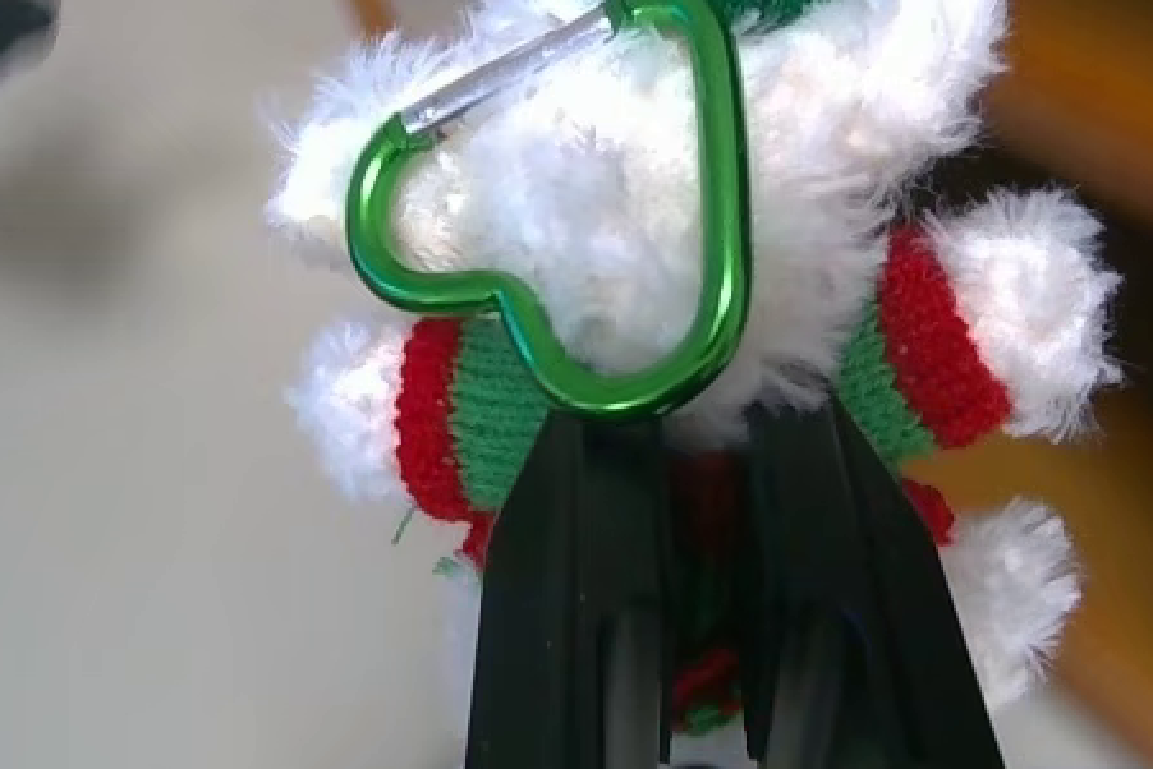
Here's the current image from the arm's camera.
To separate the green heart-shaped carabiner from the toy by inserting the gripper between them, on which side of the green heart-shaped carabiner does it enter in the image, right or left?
Right

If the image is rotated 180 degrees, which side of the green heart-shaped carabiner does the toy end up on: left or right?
Left

